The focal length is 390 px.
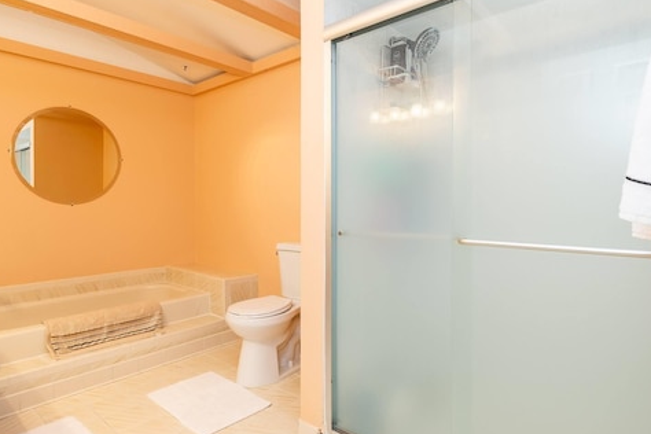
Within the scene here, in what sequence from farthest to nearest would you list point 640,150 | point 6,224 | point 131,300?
point 131,300 → point 6,224 → point 640,150

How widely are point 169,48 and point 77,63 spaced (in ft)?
3.05

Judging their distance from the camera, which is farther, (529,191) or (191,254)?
(191,254)

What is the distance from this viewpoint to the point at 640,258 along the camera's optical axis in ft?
3.80

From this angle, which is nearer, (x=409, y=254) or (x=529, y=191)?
(x=529, y=191)

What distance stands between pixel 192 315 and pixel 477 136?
2684 mm

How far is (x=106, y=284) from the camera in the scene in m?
3.38

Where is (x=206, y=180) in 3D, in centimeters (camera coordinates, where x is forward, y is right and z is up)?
(396, -121, 37)

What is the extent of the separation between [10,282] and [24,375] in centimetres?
106

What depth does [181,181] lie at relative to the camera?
3971 millimetres

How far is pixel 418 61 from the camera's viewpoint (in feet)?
5.19

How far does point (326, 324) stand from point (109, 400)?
149 centimetres

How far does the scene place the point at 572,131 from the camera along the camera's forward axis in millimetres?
1271

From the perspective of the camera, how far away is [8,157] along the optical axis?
115 inches

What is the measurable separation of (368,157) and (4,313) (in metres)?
2.88

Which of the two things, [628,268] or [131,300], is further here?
[131,300]

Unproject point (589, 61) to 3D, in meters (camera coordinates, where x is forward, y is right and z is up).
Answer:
(1.24, 0.81, 0.48)

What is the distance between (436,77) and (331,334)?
119cm

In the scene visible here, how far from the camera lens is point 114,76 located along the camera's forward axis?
3.39 m

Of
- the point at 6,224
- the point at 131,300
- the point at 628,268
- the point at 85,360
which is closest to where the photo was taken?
the point at 628,268

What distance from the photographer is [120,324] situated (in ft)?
8.91

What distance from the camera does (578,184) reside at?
126 centimetres

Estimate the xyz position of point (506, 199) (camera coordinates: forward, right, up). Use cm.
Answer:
(139, 63, 6)
